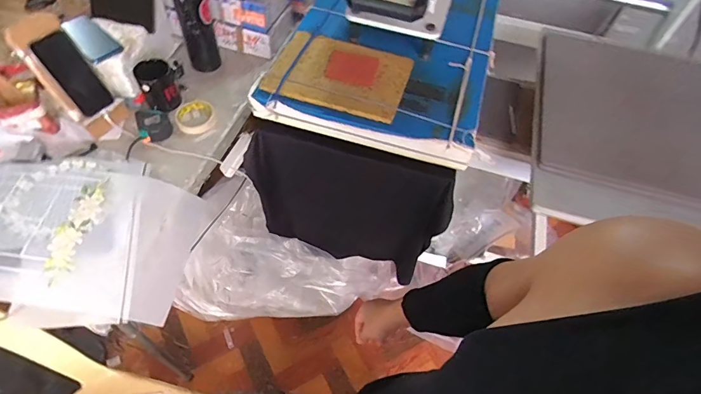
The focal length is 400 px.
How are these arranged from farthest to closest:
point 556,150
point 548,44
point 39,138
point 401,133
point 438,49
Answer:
point 556,150 > point 548,44 > point 39,138 > point 438,49 > point 401,133

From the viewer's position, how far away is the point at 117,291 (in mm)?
753

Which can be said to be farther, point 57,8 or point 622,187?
point 57,8

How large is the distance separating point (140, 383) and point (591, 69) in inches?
57.78

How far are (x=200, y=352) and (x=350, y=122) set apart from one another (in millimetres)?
1145

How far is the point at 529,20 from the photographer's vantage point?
130.9cm

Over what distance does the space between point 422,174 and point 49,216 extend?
2.406 feet

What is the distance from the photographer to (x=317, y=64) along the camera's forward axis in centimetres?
80.3

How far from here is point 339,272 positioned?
108.4cm

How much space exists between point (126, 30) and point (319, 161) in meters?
0.622

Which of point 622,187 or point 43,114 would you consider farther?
point 43,114

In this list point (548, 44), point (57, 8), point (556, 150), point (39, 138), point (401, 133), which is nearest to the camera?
point (401, 133)

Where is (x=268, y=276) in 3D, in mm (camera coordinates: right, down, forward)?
(-247, 237, 1210)

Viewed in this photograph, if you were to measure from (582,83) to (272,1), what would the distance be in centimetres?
95.8

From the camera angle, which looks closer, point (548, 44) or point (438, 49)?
point (438, 49)

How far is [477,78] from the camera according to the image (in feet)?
2.767

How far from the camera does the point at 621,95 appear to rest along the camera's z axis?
1.273 m

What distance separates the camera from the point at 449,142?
0.704 meters

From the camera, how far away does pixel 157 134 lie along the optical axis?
0.955m

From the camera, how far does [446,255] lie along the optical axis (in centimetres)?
140.9

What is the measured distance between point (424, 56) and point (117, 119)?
0.734m

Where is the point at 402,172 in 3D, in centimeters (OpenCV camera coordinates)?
(10.6, -4.9, 81.5)

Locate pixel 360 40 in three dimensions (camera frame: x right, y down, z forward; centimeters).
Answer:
(2.2, -32.9, 84.8)
